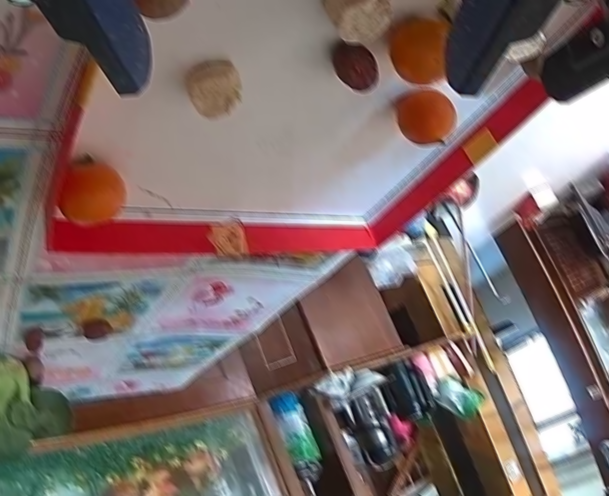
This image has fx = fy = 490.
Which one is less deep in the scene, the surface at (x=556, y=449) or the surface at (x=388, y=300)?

the surface at (x=388, y=300)

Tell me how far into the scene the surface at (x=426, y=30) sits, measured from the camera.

about 8 inches

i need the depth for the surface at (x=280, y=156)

about 11 inches

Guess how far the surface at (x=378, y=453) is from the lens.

about 72 inches

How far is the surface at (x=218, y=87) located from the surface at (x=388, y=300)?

about 86 inches

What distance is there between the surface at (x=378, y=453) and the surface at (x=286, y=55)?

about 74 inches

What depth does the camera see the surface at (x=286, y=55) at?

about 8 inches

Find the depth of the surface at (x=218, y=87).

about 8 inches

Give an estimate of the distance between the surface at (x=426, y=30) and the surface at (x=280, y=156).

about 5 inches

